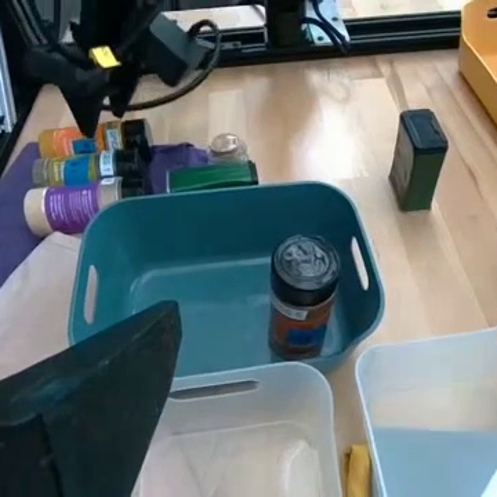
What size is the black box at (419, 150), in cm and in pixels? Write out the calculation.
Physical size ~ 9.7 cm
Endpoints: (409, 210), (427, 109)
Size in the image = sqrt((427 - 409)**2 + (210 - 109)**2) = 103 px
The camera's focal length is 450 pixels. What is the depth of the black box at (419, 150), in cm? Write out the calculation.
Depth = focal length * physical size / size in the image = 450 * 9.7 / 103 = 42.4 cm
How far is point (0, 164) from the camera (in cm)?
52.8
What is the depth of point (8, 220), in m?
0.462
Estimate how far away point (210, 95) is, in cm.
60.0
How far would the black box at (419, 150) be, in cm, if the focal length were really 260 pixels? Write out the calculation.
Depth = focal length * physical size / size in the image = 260 * 9.7 / 103 = 24.5 cm
